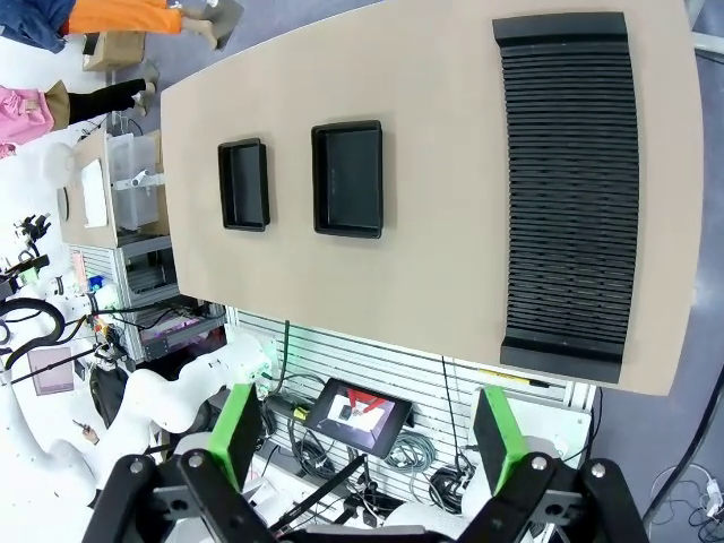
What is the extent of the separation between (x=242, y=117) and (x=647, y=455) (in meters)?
1.871

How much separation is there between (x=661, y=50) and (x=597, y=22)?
0.102m

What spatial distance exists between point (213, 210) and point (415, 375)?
616mm

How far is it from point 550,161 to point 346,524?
3.720 ft

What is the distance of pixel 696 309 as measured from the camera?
1.070 meters

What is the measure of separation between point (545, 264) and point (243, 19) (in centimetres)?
214.1

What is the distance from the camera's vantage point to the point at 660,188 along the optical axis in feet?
1.342

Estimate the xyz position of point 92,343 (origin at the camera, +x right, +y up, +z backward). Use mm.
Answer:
(-1804, -402, -2290)

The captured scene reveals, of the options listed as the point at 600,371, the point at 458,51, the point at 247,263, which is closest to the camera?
the point at 600,371

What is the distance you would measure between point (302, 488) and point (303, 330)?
57.0 centimetres

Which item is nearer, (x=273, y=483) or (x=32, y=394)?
(x=273, y=483)

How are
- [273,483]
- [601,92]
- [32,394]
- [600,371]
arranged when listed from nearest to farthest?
1. [601,92]
2. [600,371]
3. [273,483]
4. [32,394]

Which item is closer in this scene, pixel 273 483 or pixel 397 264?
pixel 397 264

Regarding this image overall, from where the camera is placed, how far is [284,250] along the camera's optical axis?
819 mm

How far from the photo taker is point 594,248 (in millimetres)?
467

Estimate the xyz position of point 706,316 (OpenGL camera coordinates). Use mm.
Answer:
(1226, -115, -1047)

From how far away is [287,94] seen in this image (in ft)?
2.335

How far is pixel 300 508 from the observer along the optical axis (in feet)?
2.658

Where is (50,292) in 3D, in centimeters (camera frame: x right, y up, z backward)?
(-207.5, -5.8, -214.9)

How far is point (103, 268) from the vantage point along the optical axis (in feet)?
6.179

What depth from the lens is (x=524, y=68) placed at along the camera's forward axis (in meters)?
0.454

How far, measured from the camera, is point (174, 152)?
0.974 metres

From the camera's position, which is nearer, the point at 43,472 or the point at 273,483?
the point at 43,472
